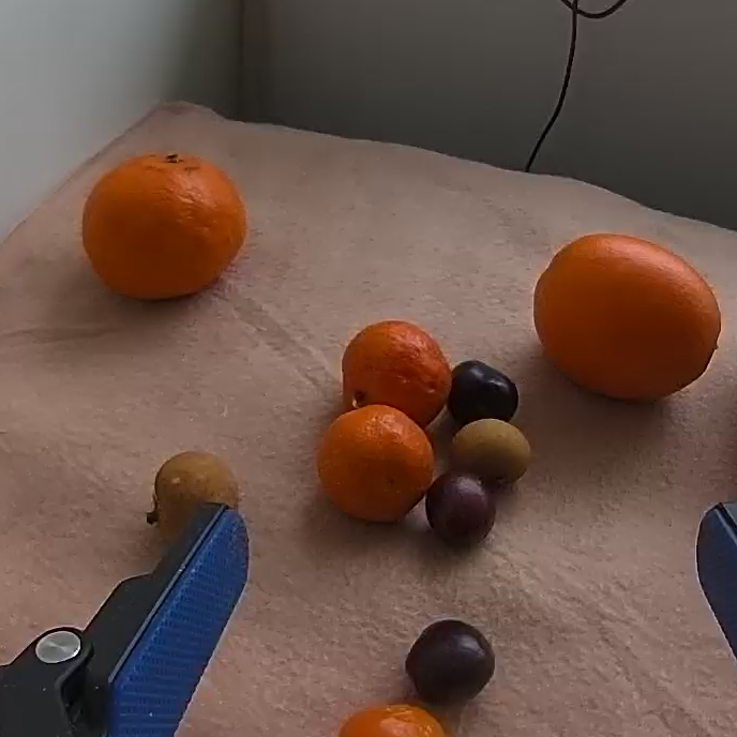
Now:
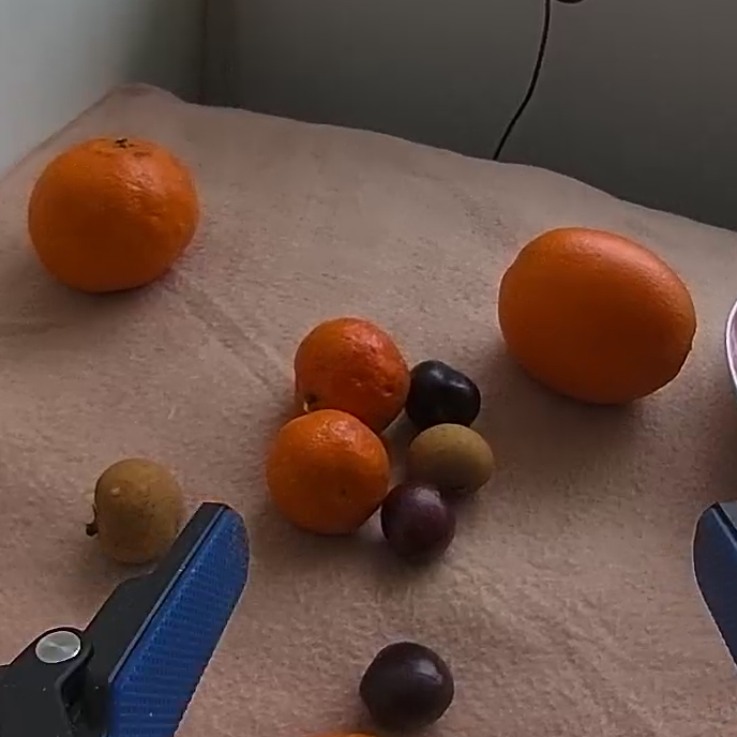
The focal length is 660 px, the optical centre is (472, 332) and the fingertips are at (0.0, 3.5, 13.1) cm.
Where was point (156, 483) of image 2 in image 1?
[214, 474]
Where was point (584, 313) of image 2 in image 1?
[613, 315]
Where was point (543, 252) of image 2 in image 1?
[574, 258]
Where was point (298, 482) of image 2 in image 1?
[348, 473]
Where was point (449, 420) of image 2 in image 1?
[489, 415]
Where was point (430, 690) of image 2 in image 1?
[471, 665]
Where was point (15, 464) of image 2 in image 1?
[74, 459]
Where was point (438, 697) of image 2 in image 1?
[479, 672]
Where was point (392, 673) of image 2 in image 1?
[436, 650]
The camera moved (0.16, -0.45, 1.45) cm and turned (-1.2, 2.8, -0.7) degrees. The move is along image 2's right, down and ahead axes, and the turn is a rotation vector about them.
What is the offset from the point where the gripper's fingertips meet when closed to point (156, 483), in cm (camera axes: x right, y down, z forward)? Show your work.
Match in image 1: (214, 474)
Lens distortion: too large to triangulate
Depth ≈ 16.4 cm
Right of the camera ≈ -8.7 cm
Down from the camera ≈ 4.2 cm
Offset = (right, down, depth) − fingertips = (-8.7, 4.2, 16.4) − (0.0, 3.5, 13.1) = (-8.7, 0.7, 3.3) cm
Would closing now pinch that exact spot? no
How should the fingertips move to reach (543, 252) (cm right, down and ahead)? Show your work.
Match in image 1: (574, 258)
Lens distortion: small
With the camera's turn undone = (574, 258) rotated by (1.2, -2.8, 0.7) degrees = (542, 246)
Parallax in y = 246 − 252 = -6 px, too small to triangulate
Depth ≈ 23.7 cm
Right of the camera = (x − centre x) × depth / focal length = (543 − 472) × 23.7 / 660 = 2.5 cm
Down from the camera = (y − centre y) × depth / focal length = (252 − 332) × 23.7 / 660 = -2.9 cm
Offset = (right, down, depth) − fingertips = (2.5, -2.9, 23.7) − (0.0, 3.5, 13.1) = (2.5, -6.4, 10.6) cm
Would closing now pinch that exact spot? no
